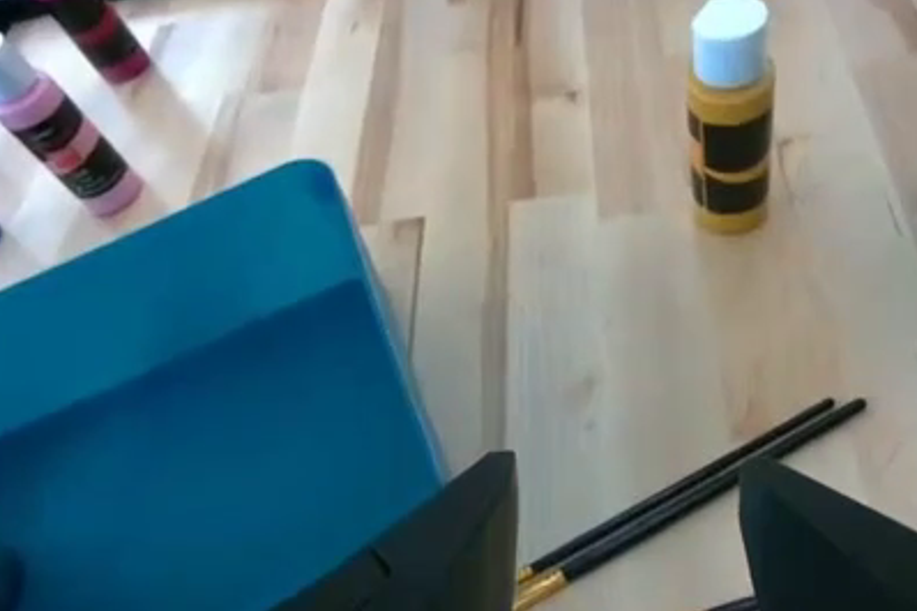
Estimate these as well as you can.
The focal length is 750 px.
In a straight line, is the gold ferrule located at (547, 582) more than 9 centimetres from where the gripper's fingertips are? yes
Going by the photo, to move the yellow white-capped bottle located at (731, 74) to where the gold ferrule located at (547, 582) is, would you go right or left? left
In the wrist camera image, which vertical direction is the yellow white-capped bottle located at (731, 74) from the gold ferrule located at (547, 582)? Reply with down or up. up
